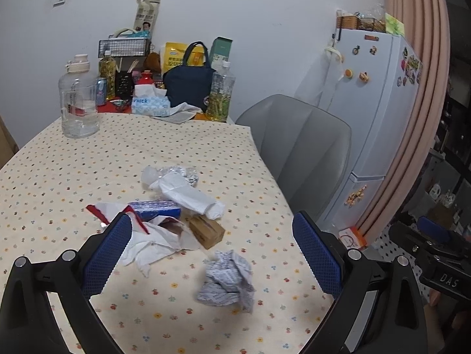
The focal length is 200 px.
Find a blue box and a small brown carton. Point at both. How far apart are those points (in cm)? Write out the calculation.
Blue box: at (155, 208), depth ≈ 25.5 cm
Small brown carton: at (206, 231), depth ≈ 26.4 cm
Difference across the image ≈ 7.6 cm
Depth difference = 26.4 - 25.5 = 0.9 cm
Distance = √(difference across the image² + depth difference²) = √(7.6² + 0.9²) = 7.7 cm
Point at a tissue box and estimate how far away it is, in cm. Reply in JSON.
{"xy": [150, 104], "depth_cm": 65.7}
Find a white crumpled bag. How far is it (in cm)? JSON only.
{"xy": [184, 193], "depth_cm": 28.0}
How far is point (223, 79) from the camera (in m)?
0.69
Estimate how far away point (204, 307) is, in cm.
18.6
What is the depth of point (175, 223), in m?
0.24
